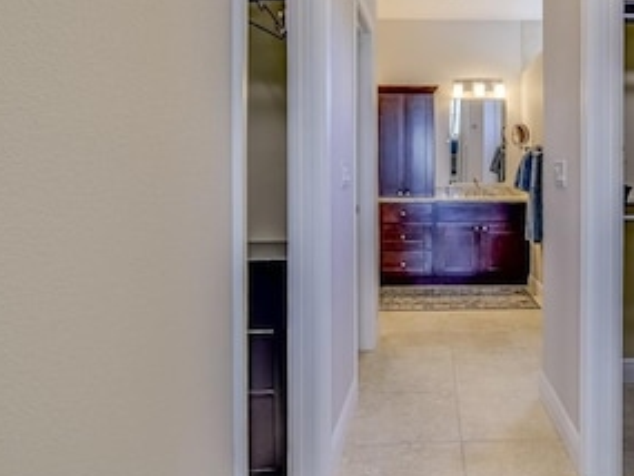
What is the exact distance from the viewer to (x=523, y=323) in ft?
13.4

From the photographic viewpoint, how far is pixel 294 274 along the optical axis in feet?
6.74

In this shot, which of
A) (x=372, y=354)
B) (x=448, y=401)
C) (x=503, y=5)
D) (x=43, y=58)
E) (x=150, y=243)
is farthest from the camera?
(x=503, y=5)

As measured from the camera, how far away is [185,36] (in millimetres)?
1013

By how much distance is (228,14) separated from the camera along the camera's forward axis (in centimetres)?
118

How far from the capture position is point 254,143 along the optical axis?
8.18 ft

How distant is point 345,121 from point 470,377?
161 centimetres

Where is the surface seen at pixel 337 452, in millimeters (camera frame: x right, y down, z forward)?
(113, 821, 2353)

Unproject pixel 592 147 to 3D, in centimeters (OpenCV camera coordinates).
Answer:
(99, -32, 186)

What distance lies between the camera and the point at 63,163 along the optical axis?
0.73 m

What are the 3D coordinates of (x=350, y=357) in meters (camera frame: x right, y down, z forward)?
(0.20, 0.55, 2.82)

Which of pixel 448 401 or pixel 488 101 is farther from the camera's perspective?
pixel 488 101

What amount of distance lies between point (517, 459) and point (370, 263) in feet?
5.59

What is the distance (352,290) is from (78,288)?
2.12m

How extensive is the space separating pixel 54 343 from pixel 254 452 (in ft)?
5.49

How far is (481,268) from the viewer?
5250 mm

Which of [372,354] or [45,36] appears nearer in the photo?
[45,36]

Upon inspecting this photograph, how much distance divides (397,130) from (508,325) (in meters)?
2.49

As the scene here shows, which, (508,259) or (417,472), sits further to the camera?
(508,259)

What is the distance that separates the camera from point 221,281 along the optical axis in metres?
1.21

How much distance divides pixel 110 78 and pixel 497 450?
6.95 ft

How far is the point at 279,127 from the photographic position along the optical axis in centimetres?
248

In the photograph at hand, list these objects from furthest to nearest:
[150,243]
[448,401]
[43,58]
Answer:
[448,401] → [150,243] → [43,58]
